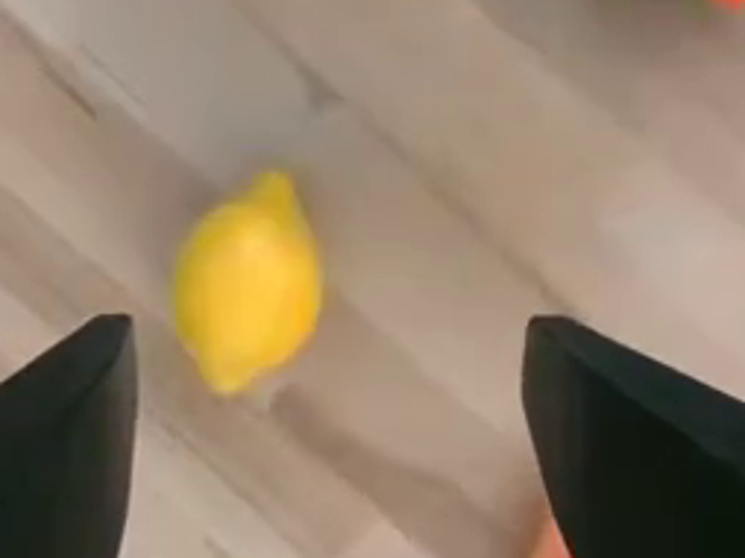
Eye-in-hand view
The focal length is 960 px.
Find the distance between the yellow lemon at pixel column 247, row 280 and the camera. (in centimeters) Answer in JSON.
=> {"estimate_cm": 25.7}
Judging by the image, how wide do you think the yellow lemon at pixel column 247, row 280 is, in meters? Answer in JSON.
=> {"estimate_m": 0.044}
